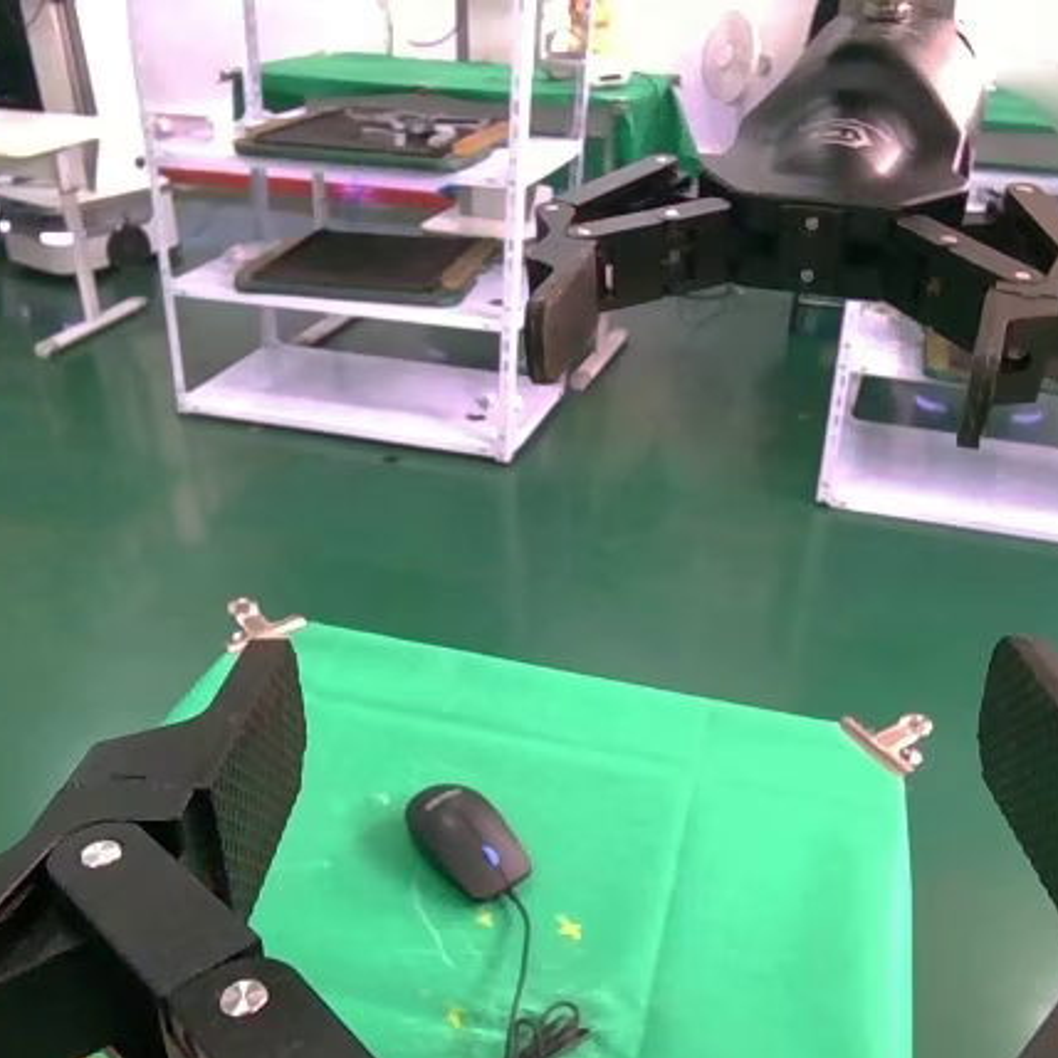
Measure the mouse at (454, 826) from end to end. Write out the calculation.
Physical span ≈ 9.4 cm
Edge pixels: (421, 793), (514, 886)
Span in pixels = sqrt((514 - 421)^2 + (886 - 793)^2) = 132 px
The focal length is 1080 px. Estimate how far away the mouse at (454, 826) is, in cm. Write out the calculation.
Distance from the camera = focal length * physical span / span in pixels = 1080 * 9.4 / 132 = 76.9 cm
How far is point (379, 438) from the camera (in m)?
2.71
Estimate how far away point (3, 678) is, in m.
1.89
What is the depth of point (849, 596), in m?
2.19
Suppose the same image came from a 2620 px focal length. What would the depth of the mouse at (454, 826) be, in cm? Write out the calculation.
Distance from the camera = focal length * physical span / span in pixels = 2620 * 9.4 / 132 = 186.6 cm
